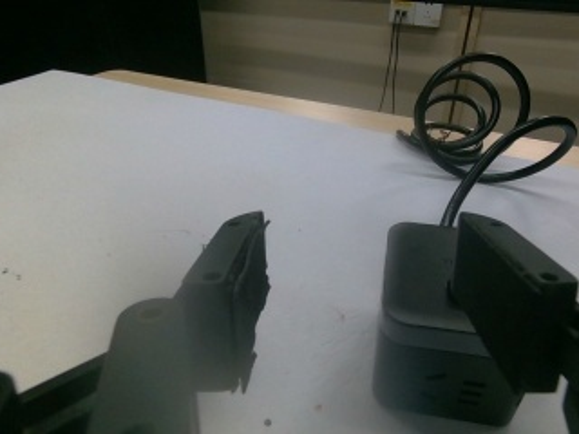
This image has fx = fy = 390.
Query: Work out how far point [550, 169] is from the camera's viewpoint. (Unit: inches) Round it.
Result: About 13 inches.
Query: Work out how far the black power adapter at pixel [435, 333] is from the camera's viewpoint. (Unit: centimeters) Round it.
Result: About 13 centimeters.
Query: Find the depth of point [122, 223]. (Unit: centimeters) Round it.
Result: About 28 centimeters.
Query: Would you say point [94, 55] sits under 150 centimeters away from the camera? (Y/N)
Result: Y.
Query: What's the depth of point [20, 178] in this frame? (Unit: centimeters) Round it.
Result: About 34 centimeters.
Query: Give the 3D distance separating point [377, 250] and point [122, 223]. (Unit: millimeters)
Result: About 177 millimeters.
